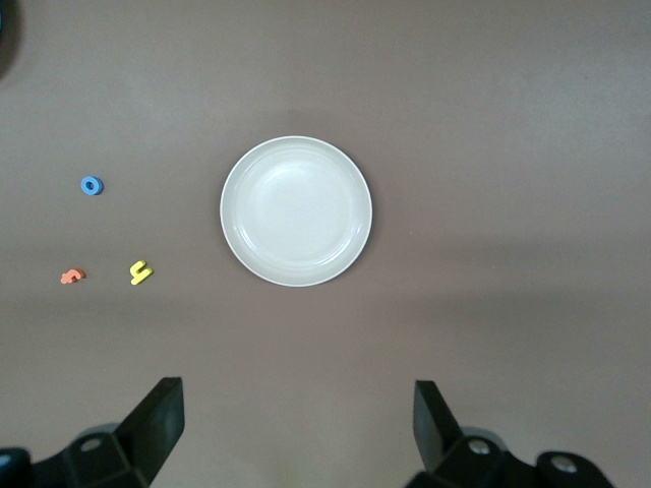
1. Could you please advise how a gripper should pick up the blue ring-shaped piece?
Please lower the gripper over it and pinch its outer edges gently from opposite sides.
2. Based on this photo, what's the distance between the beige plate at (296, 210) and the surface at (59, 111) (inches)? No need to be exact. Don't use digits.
fourteen inches
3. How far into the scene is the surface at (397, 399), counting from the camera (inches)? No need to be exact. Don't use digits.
twenty-three inches
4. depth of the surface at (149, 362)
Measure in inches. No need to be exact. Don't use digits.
twenty-three inches
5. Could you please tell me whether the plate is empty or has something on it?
It is empty.
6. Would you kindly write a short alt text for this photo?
A round white plate on a plain grey-brown surface, with three small colourful pieces to its left and black gripper parts along the bottom edge.
